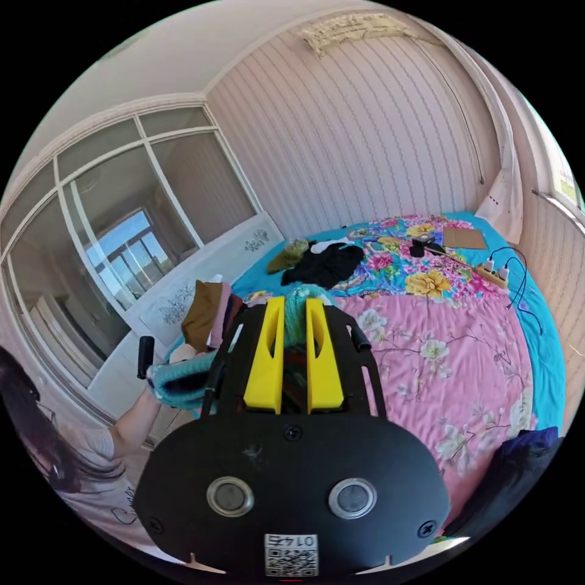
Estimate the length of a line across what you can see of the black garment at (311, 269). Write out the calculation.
Physical span ≈ 59.6 cm
Edges: (282, 276), (362, 259)
Apparent span = √((362 − 282)² + (276 − 259)²) = 82 px
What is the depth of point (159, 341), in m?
1.200
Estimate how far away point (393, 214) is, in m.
1.413
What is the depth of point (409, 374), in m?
0.448
